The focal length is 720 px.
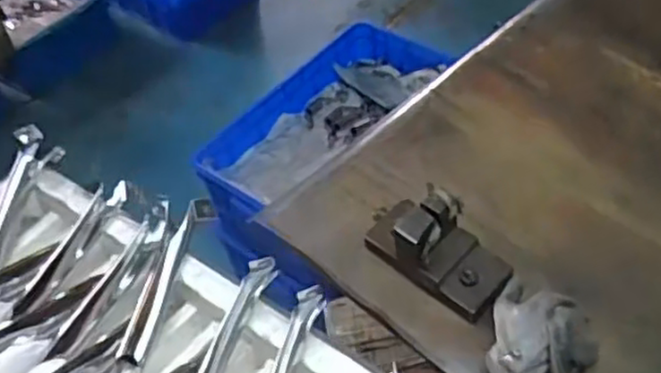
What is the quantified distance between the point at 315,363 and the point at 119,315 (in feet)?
0.640

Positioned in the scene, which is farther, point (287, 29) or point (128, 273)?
point (287, 29)

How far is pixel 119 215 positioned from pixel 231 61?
5.694ft

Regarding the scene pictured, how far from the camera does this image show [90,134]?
211.3 centimetres

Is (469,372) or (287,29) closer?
(469,372)

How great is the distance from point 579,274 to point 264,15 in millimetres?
1974

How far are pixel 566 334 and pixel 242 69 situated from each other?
74.01 inches

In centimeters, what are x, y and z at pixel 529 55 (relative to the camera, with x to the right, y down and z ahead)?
(24.8, -16.3, 87.3)

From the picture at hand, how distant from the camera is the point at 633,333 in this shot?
2.032ft

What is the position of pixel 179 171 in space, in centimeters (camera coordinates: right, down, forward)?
(-41.8, -4.2, 202.3)

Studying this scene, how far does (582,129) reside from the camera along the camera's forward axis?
0.794 m

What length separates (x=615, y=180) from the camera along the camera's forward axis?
2.464 ft

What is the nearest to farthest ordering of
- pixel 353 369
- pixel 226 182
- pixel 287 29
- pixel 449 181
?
1. pixel 353 369
2. pixel 449 181
3. pixel 226 182
4. pixel 287 29

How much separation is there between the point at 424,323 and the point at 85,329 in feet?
0.998

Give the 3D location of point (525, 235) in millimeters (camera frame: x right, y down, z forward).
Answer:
(196, 49, 709)

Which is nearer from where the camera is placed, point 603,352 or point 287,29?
point 603,352

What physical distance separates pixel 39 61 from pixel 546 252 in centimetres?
192.2

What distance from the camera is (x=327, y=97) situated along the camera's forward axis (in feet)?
5.131

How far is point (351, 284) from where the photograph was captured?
69.0 cm

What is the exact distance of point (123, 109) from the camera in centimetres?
208.2

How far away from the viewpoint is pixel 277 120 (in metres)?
1.502

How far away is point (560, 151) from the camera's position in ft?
2.522

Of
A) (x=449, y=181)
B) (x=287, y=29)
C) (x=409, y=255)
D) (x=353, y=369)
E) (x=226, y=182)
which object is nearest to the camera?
(x=353, y=369)
